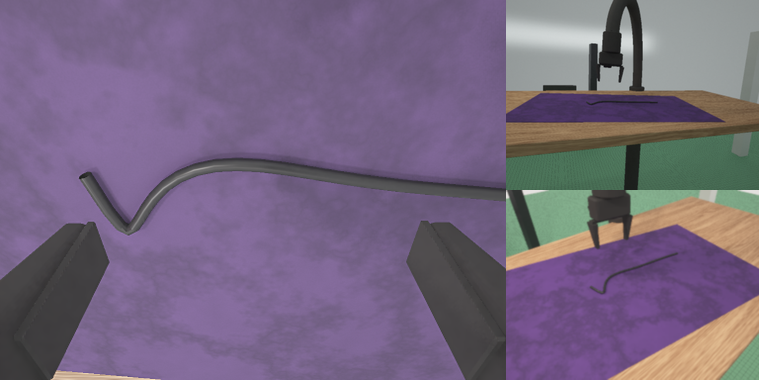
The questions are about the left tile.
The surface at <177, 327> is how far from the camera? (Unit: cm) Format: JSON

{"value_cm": 25.5}

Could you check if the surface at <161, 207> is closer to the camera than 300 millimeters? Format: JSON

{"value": true}

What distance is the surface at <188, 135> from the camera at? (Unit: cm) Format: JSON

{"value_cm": 15.6}

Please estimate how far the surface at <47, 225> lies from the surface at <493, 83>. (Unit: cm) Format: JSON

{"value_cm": 23.9}

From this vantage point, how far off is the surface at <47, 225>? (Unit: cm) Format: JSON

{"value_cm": 19.5}

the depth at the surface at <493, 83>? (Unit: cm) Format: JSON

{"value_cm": 13.6}

